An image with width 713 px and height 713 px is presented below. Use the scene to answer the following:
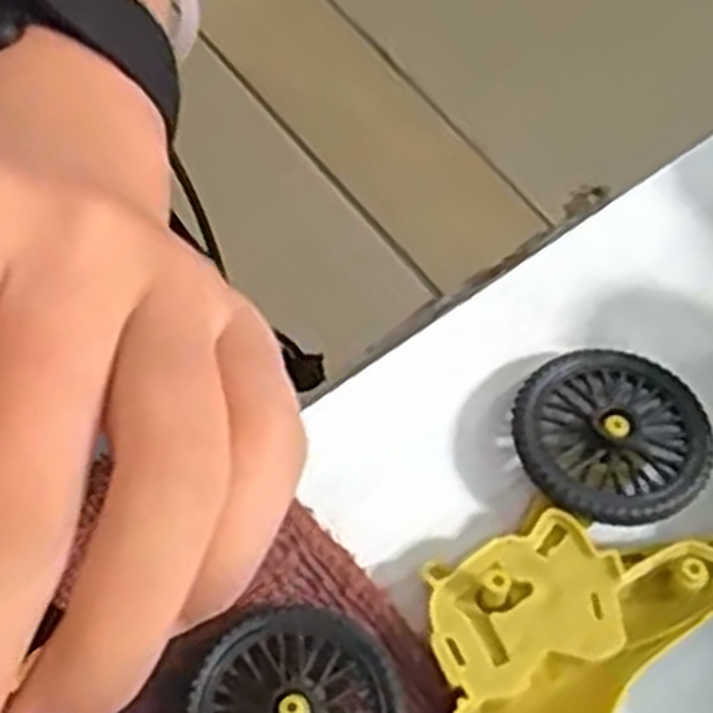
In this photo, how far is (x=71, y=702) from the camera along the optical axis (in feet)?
0.479

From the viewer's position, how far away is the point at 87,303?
0.510ft

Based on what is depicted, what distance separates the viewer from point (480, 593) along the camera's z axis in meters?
0.206

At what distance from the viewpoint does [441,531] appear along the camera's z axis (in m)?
0.221

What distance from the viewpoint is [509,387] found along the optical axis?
232 mm

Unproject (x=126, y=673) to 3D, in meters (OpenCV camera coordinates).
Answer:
(-0.031, 0.043, 0.145)

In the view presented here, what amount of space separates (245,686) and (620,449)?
8.6 cm

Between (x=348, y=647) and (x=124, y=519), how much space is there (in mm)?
66

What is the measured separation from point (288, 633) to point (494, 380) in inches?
2.80

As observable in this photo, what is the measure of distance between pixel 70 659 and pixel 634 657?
0.349ft

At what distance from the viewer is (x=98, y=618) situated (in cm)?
14.3

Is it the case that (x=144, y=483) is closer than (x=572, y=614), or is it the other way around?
(x=144, y=483)

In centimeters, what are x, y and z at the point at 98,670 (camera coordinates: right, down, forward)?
(-3.4, 4.2, 14.4)

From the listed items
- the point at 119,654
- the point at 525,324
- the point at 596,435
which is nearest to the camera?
the point at 119,654

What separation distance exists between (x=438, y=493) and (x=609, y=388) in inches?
1.63

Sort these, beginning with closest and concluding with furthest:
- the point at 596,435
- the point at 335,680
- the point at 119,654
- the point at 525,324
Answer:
the point at 119,654, the point at 335,680, the point at 596,435, the point at 525,324

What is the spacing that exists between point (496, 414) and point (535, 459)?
17 millimetres

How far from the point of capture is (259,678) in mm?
194

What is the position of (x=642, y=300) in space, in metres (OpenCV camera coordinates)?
(0.063, -0.012, 0.246)

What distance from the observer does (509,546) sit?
21.0 centimetres

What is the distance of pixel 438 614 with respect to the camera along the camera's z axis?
203 millimetres

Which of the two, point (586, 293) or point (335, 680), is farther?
point (586, 293)

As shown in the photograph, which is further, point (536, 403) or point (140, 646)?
point (536, 403)
